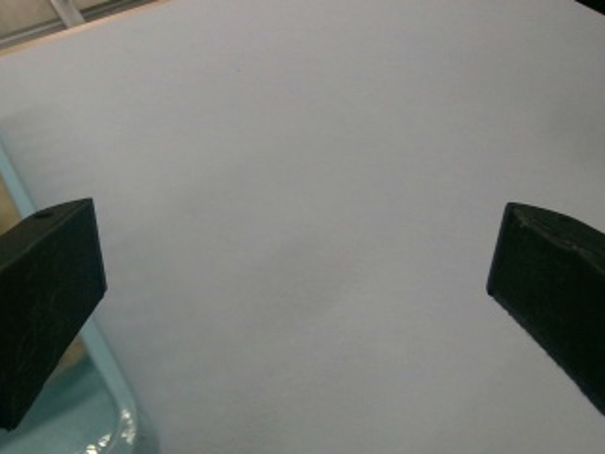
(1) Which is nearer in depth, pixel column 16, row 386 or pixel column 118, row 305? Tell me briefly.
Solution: Pixel column 16, row 386, it seems.
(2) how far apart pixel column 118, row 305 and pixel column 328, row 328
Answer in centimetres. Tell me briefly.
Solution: Roughly 11.8cm.
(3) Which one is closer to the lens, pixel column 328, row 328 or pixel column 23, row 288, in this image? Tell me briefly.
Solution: Pixel column 23, row 288, by the look of it.
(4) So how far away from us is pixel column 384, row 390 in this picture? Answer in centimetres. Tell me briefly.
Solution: Close to 21.4cm.
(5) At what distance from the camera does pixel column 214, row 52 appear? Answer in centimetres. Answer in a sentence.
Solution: The camera is 35.3cm from pixel column 214, row 52.
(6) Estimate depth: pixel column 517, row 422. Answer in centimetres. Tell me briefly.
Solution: Roughly 21.3cm.
